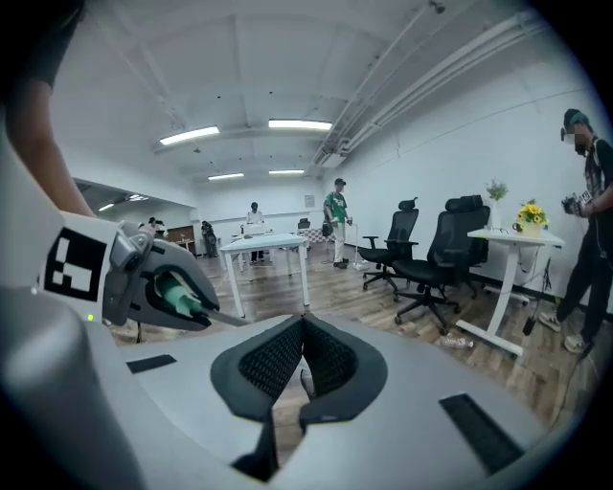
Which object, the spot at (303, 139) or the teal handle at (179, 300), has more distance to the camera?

the spot at (303, 139)

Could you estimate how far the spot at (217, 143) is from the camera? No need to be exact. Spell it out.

ten feet

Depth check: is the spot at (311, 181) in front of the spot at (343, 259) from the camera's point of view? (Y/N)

N

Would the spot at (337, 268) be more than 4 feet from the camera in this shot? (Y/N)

Y

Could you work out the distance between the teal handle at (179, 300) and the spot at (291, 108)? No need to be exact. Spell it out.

thirteen feet

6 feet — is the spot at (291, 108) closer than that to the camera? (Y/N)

N

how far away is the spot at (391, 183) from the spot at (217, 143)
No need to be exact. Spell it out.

fifteen feet

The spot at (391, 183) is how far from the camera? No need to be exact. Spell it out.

nine feet

